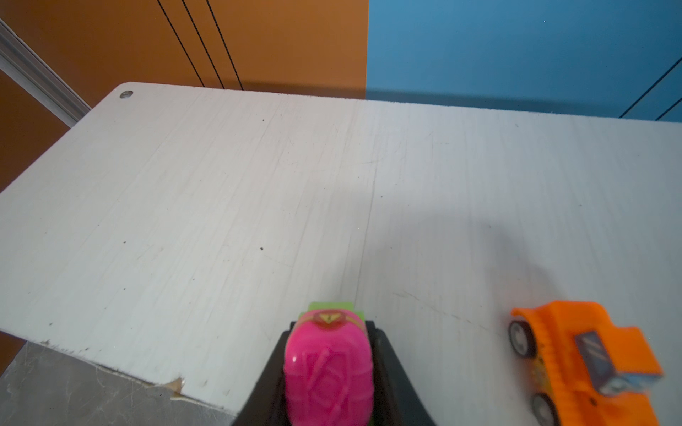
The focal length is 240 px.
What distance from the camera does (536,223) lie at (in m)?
0.13

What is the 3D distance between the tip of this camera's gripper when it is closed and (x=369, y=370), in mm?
33

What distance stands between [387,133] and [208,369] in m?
0.16

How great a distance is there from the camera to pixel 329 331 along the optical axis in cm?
6.7

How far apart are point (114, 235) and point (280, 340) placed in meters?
0.13

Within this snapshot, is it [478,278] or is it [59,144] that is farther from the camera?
[59,144]

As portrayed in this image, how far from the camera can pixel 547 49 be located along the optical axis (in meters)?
0.26

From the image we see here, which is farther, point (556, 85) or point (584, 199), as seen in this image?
point (556, 85)

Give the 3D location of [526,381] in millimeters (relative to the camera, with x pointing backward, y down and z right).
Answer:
(-95, 65, 77)

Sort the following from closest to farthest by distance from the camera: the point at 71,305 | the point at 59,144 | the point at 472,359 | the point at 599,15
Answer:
the point at 472,359, the point at 71,305, the point at 59,144, the point at 599,15

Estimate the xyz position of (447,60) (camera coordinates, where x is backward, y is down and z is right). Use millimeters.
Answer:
(-290, -165, 139)

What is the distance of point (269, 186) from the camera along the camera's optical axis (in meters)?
0.16

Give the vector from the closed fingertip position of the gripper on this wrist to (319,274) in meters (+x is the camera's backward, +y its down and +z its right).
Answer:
(-0.030, -0.017, -0.006)

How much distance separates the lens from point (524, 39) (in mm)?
257

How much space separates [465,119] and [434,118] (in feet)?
0.07

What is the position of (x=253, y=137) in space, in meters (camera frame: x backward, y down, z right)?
(-0.182, -0.049, -0.061)

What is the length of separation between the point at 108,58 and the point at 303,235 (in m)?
0.52

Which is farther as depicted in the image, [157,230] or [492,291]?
[157,230]

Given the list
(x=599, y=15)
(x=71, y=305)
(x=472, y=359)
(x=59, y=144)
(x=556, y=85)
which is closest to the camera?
(x=472, y=359)

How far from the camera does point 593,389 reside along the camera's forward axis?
0.07 m

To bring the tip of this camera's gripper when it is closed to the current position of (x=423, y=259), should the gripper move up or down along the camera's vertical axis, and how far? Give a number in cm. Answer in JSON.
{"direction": "up", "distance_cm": 2.5}

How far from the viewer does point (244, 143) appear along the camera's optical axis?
0.18 meters

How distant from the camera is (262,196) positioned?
6.01 inches

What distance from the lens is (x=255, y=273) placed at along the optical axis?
0.416 feet

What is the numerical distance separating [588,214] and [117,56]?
61.1cm

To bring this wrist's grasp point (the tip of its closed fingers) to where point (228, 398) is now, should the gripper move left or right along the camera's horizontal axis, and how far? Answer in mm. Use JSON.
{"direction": "left", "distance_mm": 43}

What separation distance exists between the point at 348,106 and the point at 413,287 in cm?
13.7
